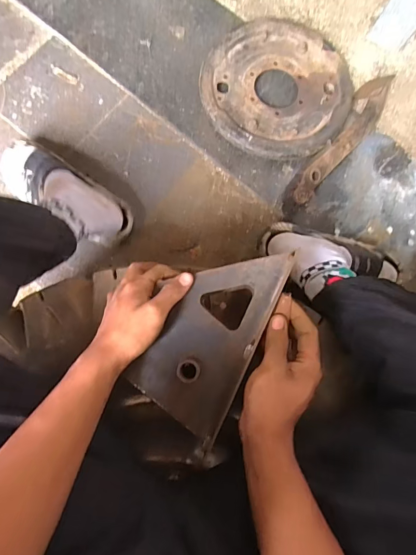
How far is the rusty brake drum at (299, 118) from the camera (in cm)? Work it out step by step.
Edge pixels: (199, 88), (353, 89)
Actual span ≈ 30.8 cm
Span in pixels = sqrt((353 - 199)^2 + (89 - 88)^2) = 154 px
Focal length ≈ 380 px
Depth = focal length * actual span / span in pixels = 380 * 30.8 / 154 = 76.0 cm
